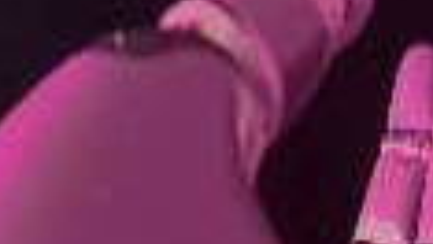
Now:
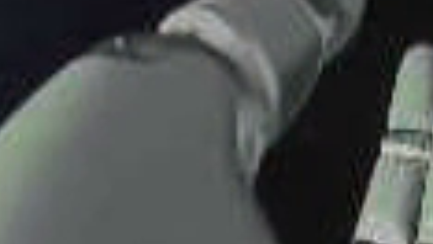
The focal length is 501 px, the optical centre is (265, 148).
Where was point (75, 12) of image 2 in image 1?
[66, 4]
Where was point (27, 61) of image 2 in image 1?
[21, 56]
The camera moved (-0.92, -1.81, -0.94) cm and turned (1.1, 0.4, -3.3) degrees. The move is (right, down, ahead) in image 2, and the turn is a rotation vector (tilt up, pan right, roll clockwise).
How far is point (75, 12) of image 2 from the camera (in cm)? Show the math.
In image 1: (66, 4)
Lens distortion: too large to triangulate
Depth ≈ 99.5 cm
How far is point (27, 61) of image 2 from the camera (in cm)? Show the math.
In image 1: (21, 56)
Lens distortion: too large to triangulate
Depth ≈ 100.1 cm
